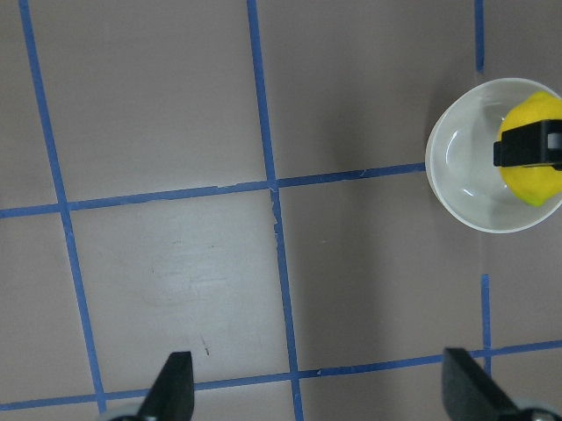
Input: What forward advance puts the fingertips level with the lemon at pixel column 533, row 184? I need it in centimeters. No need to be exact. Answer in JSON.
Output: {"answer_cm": 19}
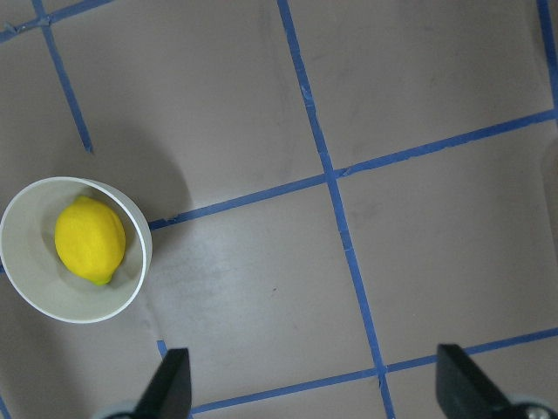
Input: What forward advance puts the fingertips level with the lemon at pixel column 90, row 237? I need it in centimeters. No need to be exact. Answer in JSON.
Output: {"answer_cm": 24}
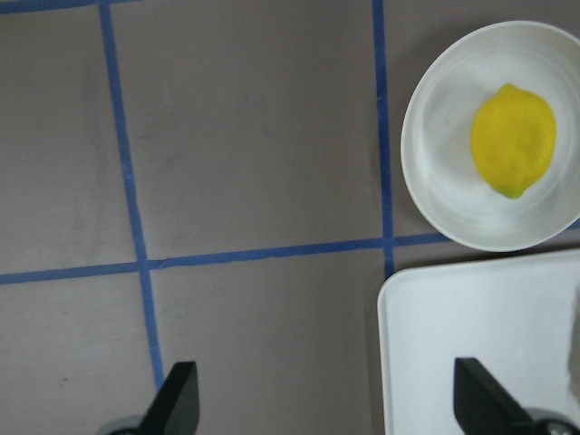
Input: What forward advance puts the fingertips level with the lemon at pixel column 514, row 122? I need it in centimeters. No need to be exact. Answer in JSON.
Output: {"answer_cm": 19}
